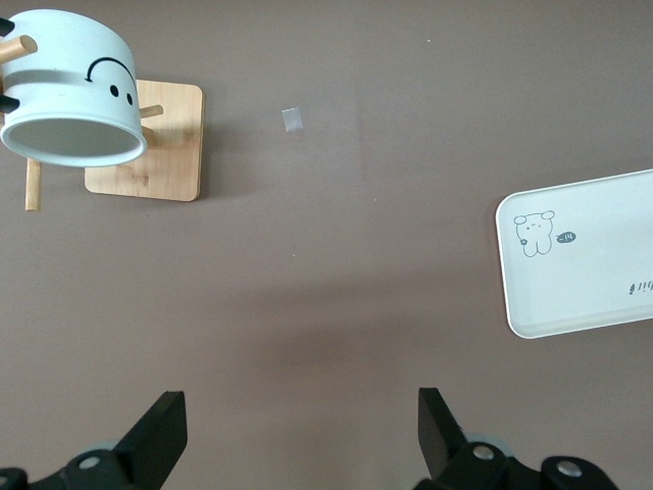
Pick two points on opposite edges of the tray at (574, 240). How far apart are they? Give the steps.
Actual span ≈ 21.7 cm
Edges: (570, 183), (593, 327)
Apparent span = √((593 - 570)² + (327 - 183)²) = 146 px
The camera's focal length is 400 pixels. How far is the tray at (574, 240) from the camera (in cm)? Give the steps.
Distance = focal length × actual span / apparent span = 400 × 21.7 / 146 = 59.5 cm
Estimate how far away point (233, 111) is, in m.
0.553
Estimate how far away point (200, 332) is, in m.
0.593
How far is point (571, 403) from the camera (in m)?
0.605
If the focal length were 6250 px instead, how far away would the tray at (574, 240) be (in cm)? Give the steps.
Distance = focal length × actual span / apparent span = 6250 × 21.7 / 146 = 928.9 cm
